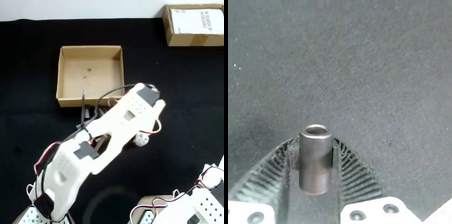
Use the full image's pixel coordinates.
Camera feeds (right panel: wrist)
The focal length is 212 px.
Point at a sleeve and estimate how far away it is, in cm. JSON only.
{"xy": [315, 164], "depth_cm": 11.8}
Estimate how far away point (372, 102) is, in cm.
19.2
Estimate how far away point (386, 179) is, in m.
0.191
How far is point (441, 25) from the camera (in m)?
0.213
